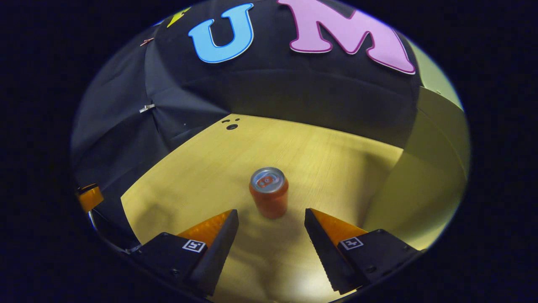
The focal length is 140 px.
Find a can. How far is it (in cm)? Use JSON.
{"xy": [267, 185], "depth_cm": 18.7}
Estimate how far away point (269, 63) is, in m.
0.334
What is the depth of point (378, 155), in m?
0.340
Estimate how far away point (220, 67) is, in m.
0.399
